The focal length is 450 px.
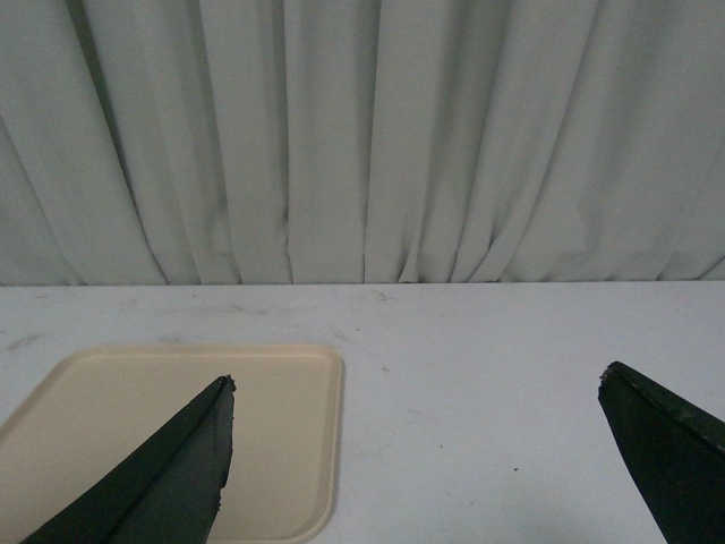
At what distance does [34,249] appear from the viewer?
594mm

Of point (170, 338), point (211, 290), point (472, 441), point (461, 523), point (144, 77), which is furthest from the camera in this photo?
point (211, 290)

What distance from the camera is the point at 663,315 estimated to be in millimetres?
569

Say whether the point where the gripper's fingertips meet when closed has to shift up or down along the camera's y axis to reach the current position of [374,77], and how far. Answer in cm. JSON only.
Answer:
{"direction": "up", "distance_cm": 23.4}

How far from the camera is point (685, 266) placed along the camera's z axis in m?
0.62

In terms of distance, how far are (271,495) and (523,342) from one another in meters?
0.33

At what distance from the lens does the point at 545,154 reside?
507 millimetres

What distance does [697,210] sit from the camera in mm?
557

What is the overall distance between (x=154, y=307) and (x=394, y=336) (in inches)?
12.52

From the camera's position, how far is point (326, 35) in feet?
1.47

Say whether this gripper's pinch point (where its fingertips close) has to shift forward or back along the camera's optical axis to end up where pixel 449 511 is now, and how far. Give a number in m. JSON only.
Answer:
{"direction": "forward", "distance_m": 0.247}

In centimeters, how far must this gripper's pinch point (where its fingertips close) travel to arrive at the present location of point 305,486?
30.7

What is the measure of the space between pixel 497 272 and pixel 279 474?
39.4 centimetres

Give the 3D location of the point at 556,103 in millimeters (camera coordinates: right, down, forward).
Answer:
(205, -184, 473)

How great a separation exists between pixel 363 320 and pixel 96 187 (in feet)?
1.17

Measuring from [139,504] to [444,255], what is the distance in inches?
22.13

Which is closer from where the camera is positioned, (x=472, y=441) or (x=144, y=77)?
(x=472, y=441)

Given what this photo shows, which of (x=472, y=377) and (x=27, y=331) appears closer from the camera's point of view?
(x=472, y=377)

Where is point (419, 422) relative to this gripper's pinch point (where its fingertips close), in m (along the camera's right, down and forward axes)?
(0.046, 0.114, 0.325)

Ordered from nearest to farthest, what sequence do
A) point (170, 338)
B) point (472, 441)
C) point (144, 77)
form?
1. point (472, 441)
2. point (144, 77)
3. point (170, 338)

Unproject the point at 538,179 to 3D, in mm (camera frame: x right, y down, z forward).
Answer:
(205, -114, 525)

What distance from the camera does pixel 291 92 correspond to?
474mm

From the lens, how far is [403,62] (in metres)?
0.45

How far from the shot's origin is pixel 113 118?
19.55 inches

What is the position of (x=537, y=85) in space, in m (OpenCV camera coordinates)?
(0.180, -0.198, 0.463)

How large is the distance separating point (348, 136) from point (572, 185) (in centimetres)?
27.4

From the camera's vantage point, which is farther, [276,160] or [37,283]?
[37,283]
